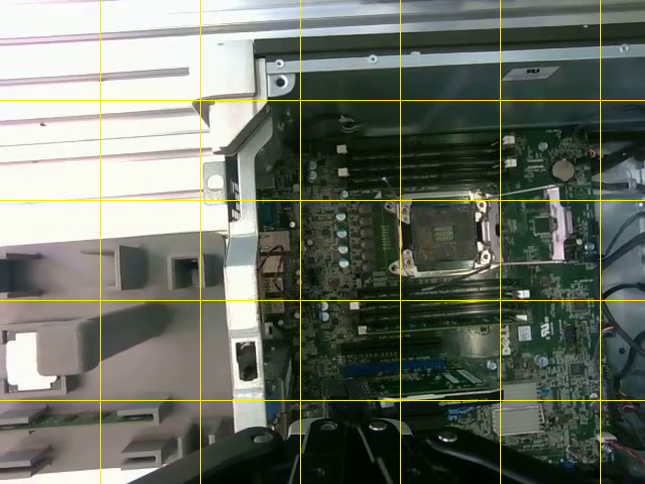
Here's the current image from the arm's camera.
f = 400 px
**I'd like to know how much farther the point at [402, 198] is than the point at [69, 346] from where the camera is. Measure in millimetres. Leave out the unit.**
134

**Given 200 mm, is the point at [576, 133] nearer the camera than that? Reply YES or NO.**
NO.

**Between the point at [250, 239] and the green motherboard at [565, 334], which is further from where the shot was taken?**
green motherboard at [565, 334]

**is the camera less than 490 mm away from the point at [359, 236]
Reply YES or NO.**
YES.

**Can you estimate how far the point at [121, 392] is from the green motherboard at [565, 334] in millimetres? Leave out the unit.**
408

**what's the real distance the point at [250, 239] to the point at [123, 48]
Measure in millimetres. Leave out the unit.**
290

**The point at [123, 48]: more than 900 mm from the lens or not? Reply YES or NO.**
NO.

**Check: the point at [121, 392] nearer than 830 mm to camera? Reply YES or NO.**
YES.

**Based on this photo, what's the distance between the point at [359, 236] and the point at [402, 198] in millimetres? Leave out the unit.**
52

